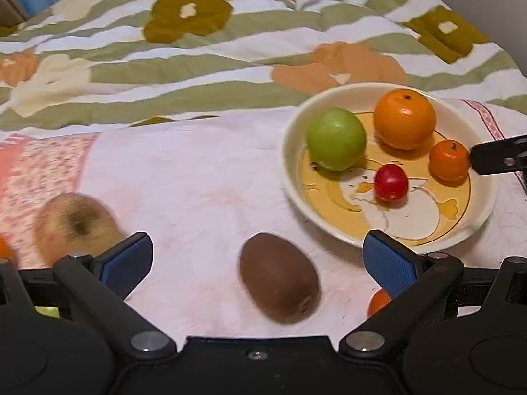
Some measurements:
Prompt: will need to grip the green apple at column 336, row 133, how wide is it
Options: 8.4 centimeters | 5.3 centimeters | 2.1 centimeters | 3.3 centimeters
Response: 5.3 centimeters

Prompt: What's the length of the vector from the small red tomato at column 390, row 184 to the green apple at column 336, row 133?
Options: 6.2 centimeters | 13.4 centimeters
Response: 6.2 centimeters

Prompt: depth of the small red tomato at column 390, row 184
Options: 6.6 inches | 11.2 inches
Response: 11.2 inches

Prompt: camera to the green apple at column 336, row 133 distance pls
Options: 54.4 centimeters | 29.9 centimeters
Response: 29.9 centimeters

